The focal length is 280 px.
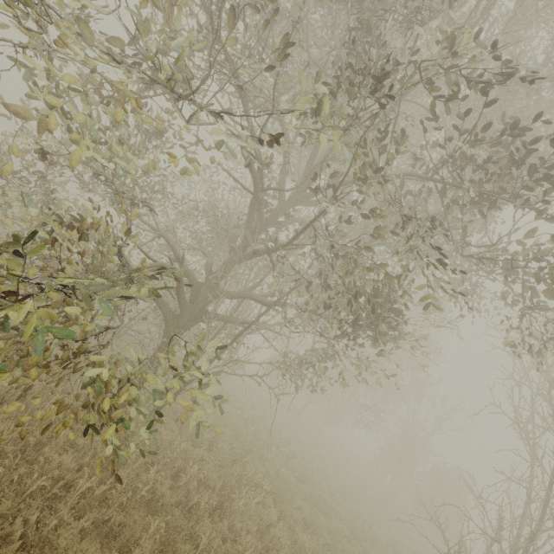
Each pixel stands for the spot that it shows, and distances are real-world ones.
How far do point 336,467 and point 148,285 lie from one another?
67.8 ft

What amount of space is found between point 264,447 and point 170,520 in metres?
6.93

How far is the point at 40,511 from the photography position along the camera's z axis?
3773 millimetres

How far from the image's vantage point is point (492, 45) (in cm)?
304

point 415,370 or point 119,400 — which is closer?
point 119,400

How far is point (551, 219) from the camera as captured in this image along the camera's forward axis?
3.79m

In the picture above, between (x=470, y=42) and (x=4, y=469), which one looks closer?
(x=470, y=42)

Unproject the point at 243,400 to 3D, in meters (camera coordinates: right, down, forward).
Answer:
(-2.01, 7.45, 16.73)

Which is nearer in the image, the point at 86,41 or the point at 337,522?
the point at 86,41

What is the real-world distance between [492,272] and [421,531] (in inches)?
954

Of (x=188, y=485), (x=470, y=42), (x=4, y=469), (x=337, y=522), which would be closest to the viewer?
(x=470, y=42)

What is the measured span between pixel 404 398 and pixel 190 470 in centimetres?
2028

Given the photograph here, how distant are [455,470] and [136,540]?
2756 cm

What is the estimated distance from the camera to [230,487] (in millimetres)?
7262

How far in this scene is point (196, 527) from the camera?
5180 mm

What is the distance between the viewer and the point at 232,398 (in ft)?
48.7

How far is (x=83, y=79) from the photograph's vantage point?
2.95 m

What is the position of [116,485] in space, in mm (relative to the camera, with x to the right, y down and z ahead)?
(-2649, 3435, 4570)

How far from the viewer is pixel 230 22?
3.46 m

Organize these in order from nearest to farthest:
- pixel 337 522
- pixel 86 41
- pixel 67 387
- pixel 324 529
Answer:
pixel 86 41
pixel 67 387
pixel 324 529
pixel 337 522

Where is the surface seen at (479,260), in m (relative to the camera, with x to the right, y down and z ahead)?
(3.65, -0.30, 5.00)

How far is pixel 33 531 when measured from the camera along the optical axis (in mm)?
3576
